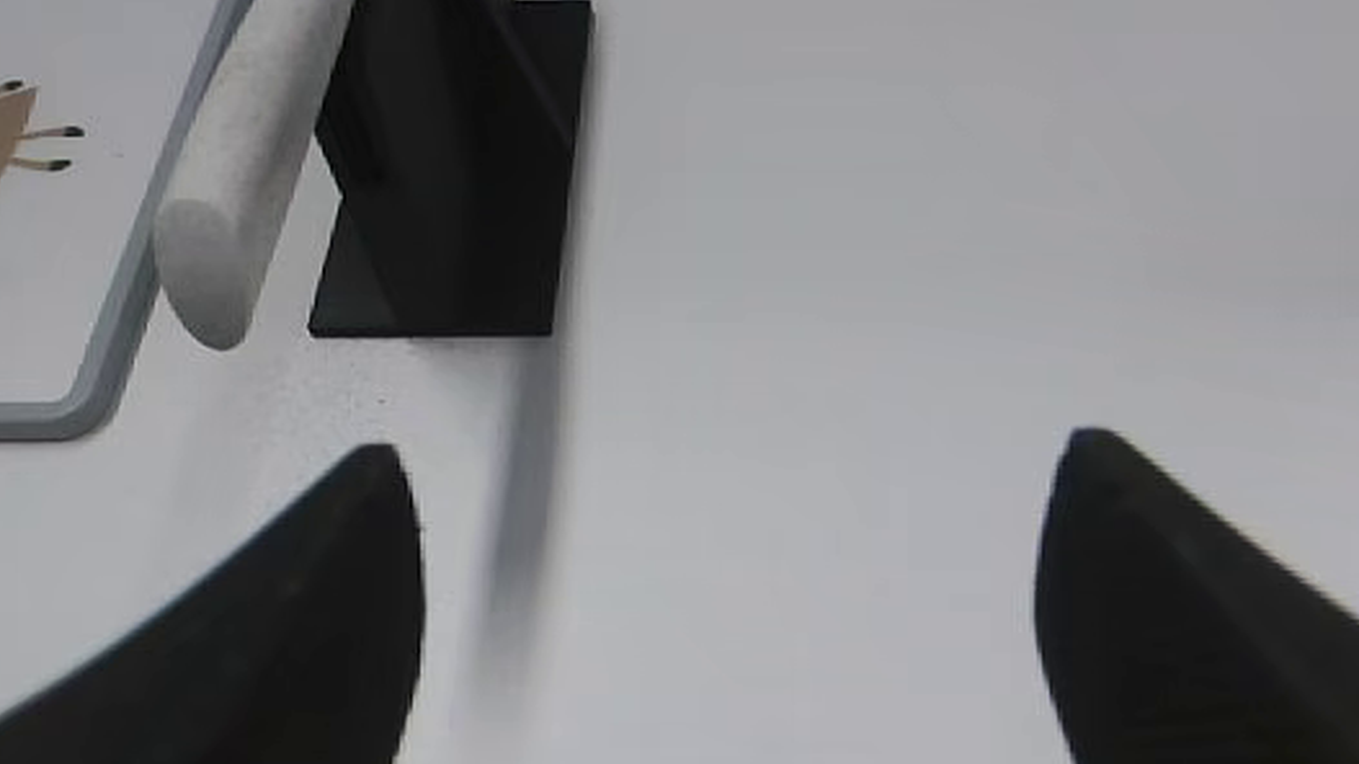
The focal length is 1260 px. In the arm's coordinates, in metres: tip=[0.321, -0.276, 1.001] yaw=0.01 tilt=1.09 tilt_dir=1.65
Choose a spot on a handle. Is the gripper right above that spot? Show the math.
Handle: pixel (266, 120)
Where the gripper would land: below the image
Gap right in the image ~ -0.104 m
Gap up in the image ~ 0.135 m
Image right, in the arm's axes = (cos(yaw), sin(yaw)) = (cos(0.01), sin(0.01)) = (1.000, 0.010)
Image up, in the arm's axes = (-sin(yaw), cos(yaw)) = (-0.010, 1.000)
Move = gap right * image right + gap up * image up = -0.104 * (1.000, 0.010) + 0.135 * (-0.010, 1.000) = (-0.105, 0.134) m
Goal = tip + move = (0.321, -0.276) + (-0.105, 0.134) = (0.216, -0.142) m
Distance to move = sqrt((-0.105)**2 + 0.134**2) = 0.170 m
Lined up (within 0.02 m)? 0.170 >= 0.02, so no
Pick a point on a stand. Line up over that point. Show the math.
Stand: pixel (447, 91)
Where the gripper would land: below the image
Gap right in the image ~ -0.103 m
Gap up in the image ~ 0.229 m
Image right, in the arm's axes = (cos(yaw), sin(yaw)) = (cos(0.01), sin(0.01)) = (1.000, 0.010)
Image up, in the arm's axes = (-sin(yaw), cos(yaw)) = (-0.010, 1.000)
Move = gap right * image right + gap up * image up = -0.103 * (1.000, 0.010) + 0.229 * (-0.010, 1.000) = (-0.105, 0.228) m
Goal = tip + move = (0.321, -0.276) + (-0.105, 0.228) = (0.216, -0.048) m
Distance to move = sqrt((-0.105)**2 + 0.228**2) = 0.251 m
Lined up before moving (within 0.02 m)? 0.251 >= 0.02, so no
